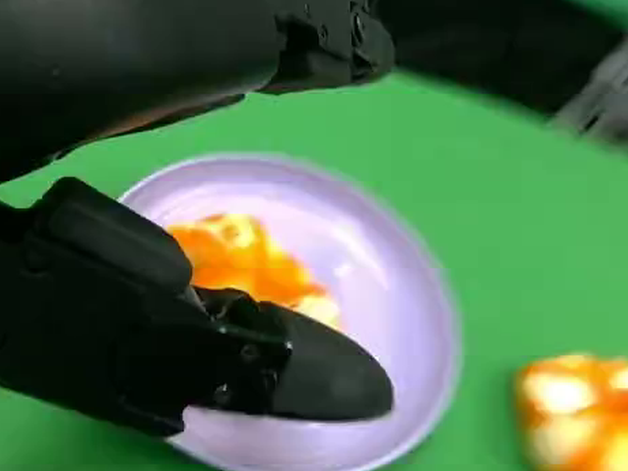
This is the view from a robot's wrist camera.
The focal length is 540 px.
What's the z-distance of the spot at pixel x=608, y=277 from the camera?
41.4 centimeters
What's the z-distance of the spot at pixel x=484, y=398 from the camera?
30.2 centimeters
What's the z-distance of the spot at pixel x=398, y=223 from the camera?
34.5 centimeters
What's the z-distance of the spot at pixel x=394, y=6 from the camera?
83.6 centimeters
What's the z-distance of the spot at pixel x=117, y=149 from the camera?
33.8 centimeters
